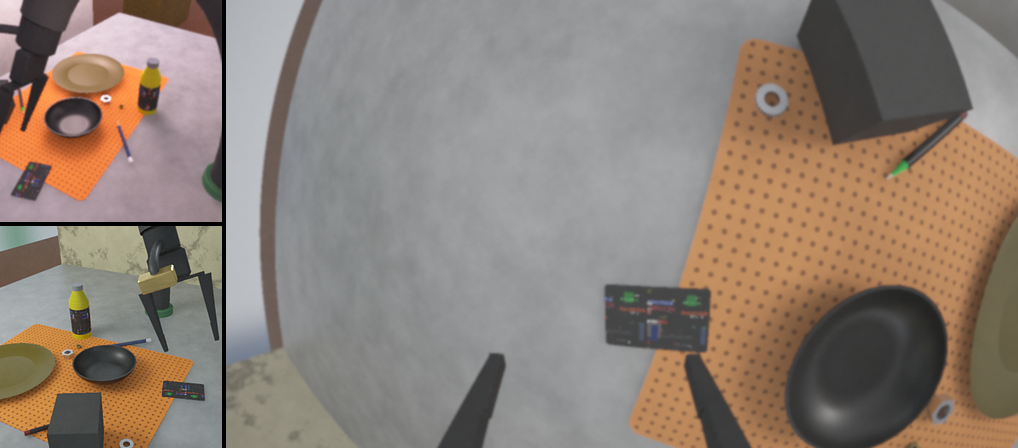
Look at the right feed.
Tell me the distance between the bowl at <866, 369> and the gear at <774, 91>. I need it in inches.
roughly 9.1 in

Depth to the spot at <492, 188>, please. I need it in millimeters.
roughly 304 mm

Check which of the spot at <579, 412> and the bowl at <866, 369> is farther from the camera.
the spot at <579, 412>

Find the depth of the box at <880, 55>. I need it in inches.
roughly 5.2 in

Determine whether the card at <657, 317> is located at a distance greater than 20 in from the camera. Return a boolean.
false

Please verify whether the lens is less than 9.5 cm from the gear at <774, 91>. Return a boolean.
false

